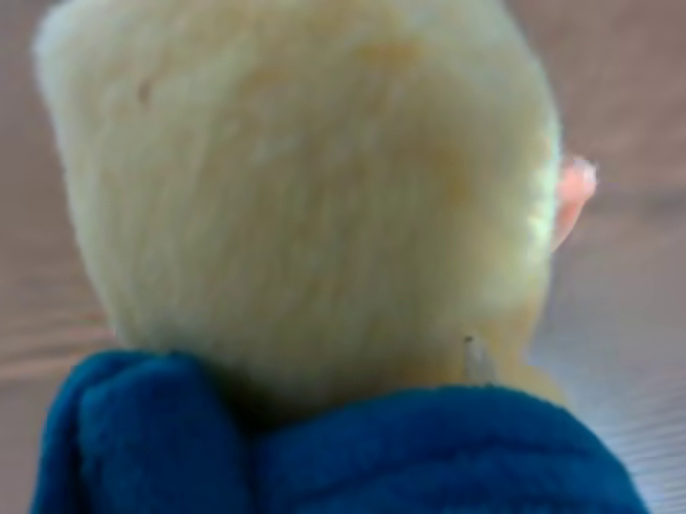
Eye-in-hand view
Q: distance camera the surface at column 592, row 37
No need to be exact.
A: Approximately 178 millimeters.
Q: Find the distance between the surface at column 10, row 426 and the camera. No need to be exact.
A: Approximately 209 millimeters.
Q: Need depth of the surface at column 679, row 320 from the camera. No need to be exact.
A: Approximately 181 millimeters.
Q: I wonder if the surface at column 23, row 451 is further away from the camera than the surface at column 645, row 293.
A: Yes.
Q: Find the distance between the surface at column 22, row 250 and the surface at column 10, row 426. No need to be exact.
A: Approximately 80 millimeters.
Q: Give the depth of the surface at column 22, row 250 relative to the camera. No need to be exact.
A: Approximately 204 millimeters.
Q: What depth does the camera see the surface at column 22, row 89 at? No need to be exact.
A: Approximately 200 millimeters.
